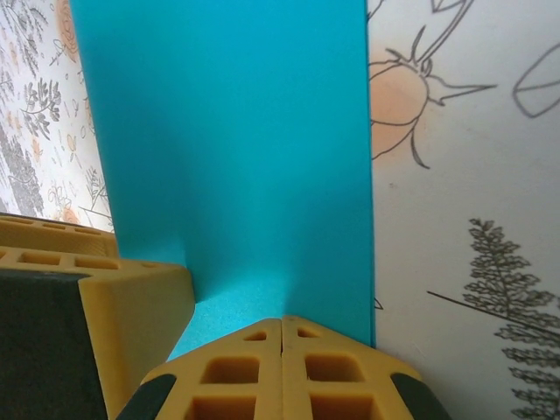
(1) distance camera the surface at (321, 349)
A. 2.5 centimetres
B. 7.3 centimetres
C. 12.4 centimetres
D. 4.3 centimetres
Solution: B.
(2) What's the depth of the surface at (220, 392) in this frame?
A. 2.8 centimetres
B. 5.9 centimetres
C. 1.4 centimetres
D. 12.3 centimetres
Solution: B.
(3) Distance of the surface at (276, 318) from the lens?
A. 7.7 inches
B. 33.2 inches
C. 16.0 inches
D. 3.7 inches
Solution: D.
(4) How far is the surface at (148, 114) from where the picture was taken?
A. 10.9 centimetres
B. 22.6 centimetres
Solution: A.
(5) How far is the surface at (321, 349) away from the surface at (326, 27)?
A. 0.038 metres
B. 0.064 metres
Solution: B.
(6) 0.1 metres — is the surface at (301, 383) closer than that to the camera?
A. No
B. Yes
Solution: B.
